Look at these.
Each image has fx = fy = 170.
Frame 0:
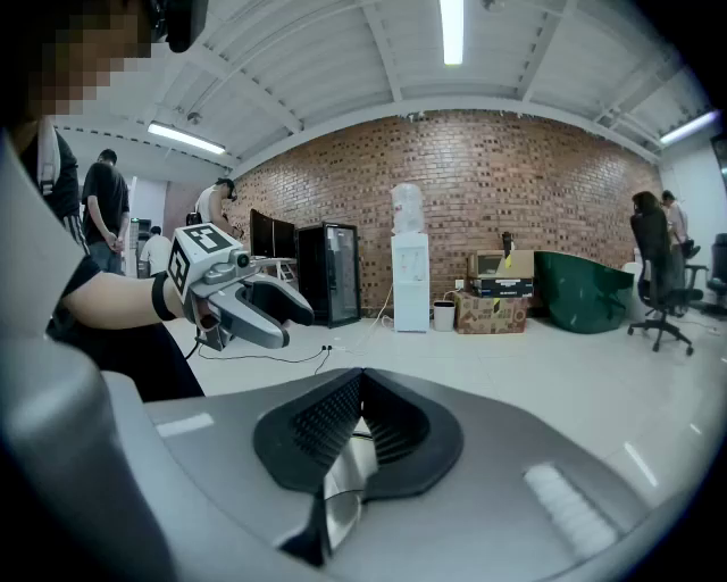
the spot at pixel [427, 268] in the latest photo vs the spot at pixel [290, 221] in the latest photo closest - The spot at pixel [427, 268] in the latest photo.
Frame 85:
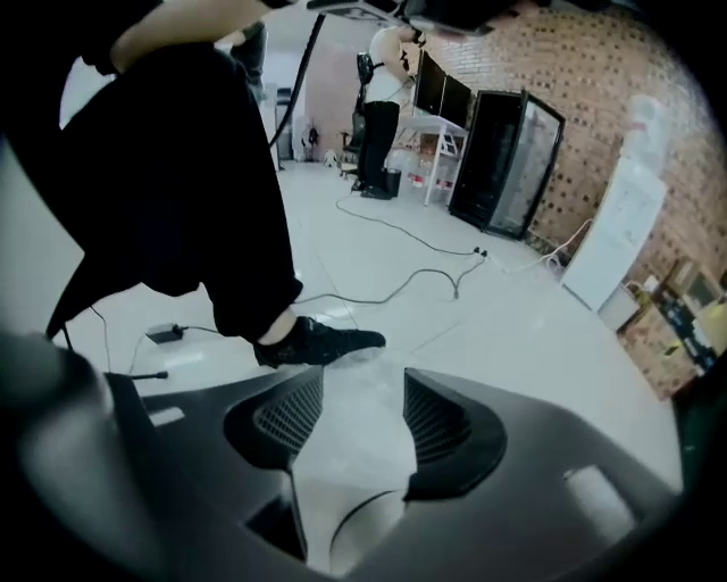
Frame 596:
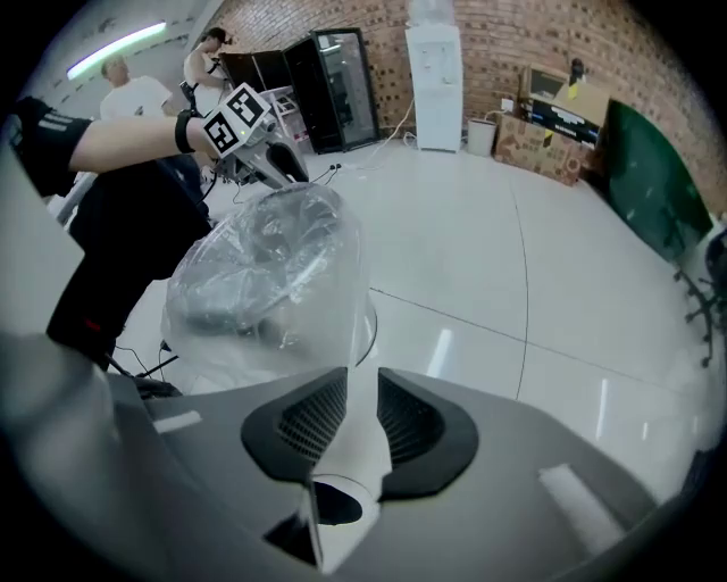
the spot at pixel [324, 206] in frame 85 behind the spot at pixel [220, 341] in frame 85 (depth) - 0.82 meters.
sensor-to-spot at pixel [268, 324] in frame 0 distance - 0.15 meters.
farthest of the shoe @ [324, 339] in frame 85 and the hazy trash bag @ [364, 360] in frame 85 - The hazy trash bag.
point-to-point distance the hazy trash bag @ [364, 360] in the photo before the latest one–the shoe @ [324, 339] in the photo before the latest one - 0.12 meters.
